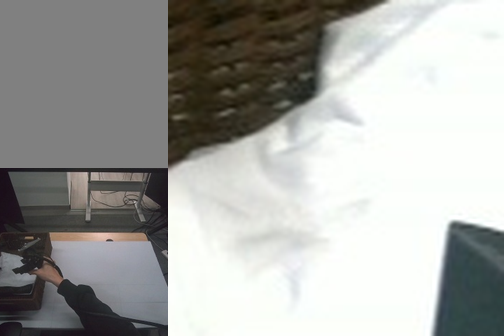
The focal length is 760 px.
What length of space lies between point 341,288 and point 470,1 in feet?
0.381

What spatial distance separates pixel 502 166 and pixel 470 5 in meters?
0.060

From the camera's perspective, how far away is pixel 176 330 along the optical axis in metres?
0.230

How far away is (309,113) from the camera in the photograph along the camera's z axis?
28.3 centimetres

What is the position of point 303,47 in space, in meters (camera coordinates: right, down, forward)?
(-0.014, -0.045, 0.293)

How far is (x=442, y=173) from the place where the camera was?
0.272m

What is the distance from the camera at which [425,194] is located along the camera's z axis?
10.52 inches

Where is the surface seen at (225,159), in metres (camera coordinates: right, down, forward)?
(-0.040, -0.003, 0.274)

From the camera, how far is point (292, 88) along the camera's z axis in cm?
30.4

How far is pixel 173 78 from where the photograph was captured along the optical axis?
0.277 metres

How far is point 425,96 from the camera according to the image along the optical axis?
0.930 feet

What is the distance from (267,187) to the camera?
0.268 m

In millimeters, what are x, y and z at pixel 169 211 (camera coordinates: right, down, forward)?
(-56, 15, 253)

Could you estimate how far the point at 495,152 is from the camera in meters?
0.277
